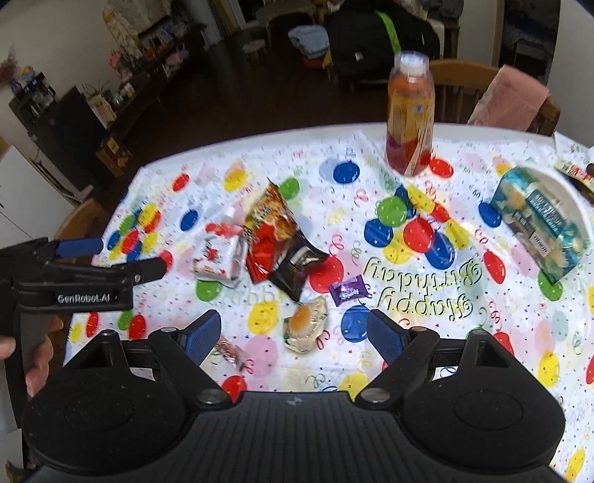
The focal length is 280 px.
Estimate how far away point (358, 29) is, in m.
1.22
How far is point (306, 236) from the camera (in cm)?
38.0
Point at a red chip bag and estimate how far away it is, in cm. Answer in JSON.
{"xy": [268, 233], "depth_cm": 33.4}
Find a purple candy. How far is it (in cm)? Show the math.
Pixel: (349, 289)
Edge pixels: (332, 298), (365, 285)
Apparent size = sqrt((365 - 332)^2 + (298 - 285)^2) = 35 px
Real size ≈ 4.2 cm
Depth = focal length * real size / apparent size = 280 * 4.2 / 35 = 33.6 cm
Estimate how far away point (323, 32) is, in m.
1.85
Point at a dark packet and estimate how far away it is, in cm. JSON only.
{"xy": [297, 266], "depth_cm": 32.4}
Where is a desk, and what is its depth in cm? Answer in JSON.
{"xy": [426, 185], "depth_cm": 37.6}
